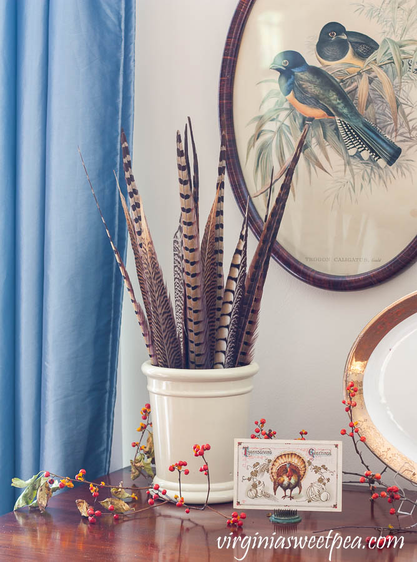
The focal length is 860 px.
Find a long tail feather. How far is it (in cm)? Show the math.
Position in the image: (263, 262)
Edges: (236, 363), (308, 122)
Span in the image = sqrt((308 - 236)^2 + (363 - 122)^2) = 252 px
Physical span: about 35.0 cm
Depth = focal length * physical span / span in the image = 860 * 35.0 / 252 = 119.4 cm
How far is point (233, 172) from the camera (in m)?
1.413
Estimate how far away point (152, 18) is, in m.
1.493
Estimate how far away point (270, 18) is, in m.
1.390
